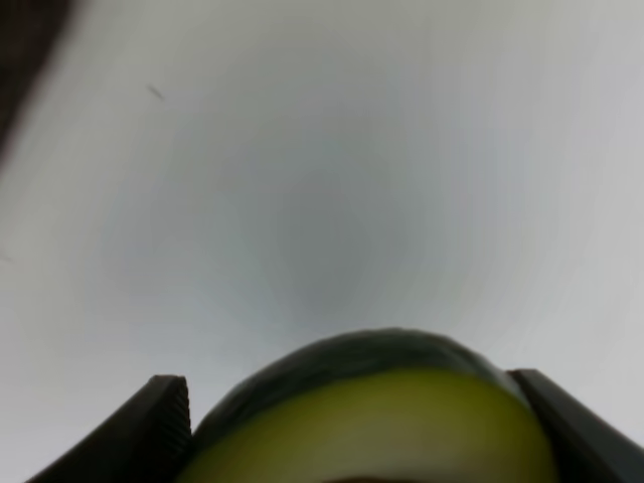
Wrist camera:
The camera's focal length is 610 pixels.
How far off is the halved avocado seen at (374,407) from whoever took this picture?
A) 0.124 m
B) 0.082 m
B
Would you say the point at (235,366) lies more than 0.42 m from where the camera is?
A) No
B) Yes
A
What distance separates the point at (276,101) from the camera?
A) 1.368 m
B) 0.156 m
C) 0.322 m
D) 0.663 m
B
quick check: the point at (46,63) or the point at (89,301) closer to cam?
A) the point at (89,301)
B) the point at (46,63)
B
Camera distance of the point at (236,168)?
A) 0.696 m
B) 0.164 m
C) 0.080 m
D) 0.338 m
B
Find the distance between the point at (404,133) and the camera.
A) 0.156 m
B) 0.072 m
A
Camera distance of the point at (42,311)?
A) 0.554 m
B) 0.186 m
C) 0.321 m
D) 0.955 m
B
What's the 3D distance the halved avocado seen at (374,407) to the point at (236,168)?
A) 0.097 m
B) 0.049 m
A
